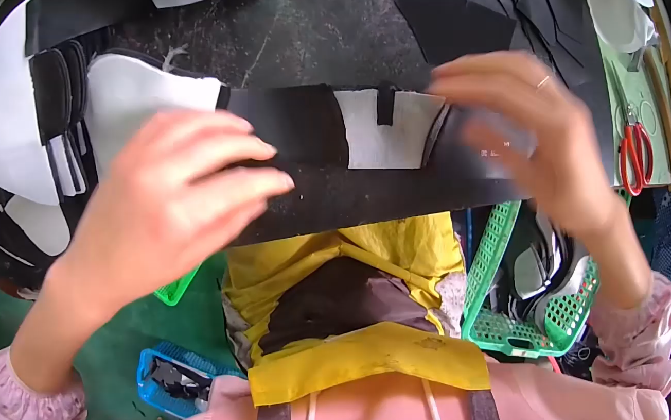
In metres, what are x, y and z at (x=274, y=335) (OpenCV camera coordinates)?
(-0.074, 0.155, 0.366)

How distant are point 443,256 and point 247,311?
0.263 meters

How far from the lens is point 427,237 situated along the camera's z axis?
36.1 cm

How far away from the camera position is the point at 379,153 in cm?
24.5

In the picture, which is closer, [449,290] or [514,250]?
[449,290]

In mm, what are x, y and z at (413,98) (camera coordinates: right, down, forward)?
(61, -86, 229)

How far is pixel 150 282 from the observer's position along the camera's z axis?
0.149 m

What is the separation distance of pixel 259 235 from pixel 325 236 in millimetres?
121

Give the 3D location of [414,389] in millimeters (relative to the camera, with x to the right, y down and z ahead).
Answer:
(66, 138, 214)

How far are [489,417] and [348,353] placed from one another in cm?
12.2

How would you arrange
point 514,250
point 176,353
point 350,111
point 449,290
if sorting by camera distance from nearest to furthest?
1. point 350,111
2. point 449,290
3. point 514,250
4. point 176,353

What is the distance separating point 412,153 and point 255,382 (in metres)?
0.216

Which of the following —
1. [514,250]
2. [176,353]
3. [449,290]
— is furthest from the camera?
[176,353]

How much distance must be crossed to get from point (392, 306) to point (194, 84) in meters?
0.304

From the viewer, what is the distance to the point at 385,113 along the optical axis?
0.786 ft

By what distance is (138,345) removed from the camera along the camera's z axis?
3.876ft

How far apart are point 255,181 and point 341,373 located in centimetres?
13.9

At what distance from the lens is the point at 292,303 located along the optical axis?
0.373 meters

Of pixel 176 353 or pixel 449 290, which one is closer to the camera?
pixel 449 290

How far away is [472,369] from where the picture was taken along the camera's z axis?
0.214 metres

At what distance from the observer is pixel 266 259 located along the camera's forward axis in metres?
0.356

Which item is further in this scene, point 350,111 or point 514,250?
point 514,250

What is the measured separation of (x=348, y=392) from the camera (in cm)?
22.4
